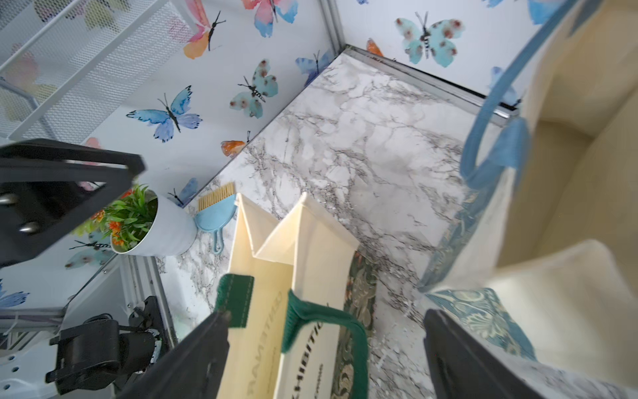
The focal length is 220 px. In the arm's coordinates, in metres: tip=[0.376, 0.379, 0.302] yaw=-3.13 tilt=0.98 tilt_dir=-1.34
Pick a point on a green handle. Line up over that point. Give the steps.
Green handle: pixel (321, 318)
Where the gripper would land: (381, 324)
Error right in the image ≈ -0.026 m
Error up in the image ≈ 0.004 m
Image right, in the arm's axes = (cos(yaw), sin(yaw)) = (cos(-3.13), sin(-3.13)) = (-1.000, -0.012)
Image up, in the arm's axes = (-sin(yaw), cos(yaw)) = (0.012, -1.000)
Move = error right * image right + error up * image up = -0.026 * (-1.000, -0.012) + 0.004 * (0.012, -1.000) = (0.026, -0.004) m
New position = tip + move = (0.376, 0.379) + (0.026, -0.004) = (0.402, 0.375) m
Length of the move = sqrt(0.026^2 + (-0.004)^2) = 0.026 m
Lined up already (within 0.02 m)? 0.026 >= 0.02, so no
